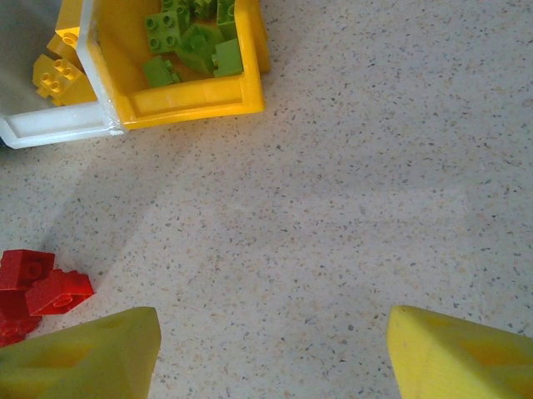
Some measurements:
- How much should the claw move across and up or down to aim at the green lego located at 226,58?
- Jog 3.4 cm to the left and 6.1 cm up.
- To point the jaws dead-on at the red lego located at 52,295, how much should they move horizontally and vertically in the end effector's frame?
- The alignment correction needed for the red lego located at 52,295 in the gripper's frame is 16.3 cm to the left and 9.7 cm down.
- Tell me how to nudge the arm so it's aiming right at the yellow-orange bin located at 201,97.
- Move 5.3 cm to the left and 3.5 cm up to align with the yellow-orange bin.
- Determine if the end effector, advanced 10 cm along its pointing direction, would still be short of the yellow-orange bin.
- Yes
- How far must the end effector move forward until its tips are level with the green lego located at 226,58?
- Approximately 21.0 cm.
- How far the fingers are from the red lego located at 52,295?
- That's about 22.3 cm.
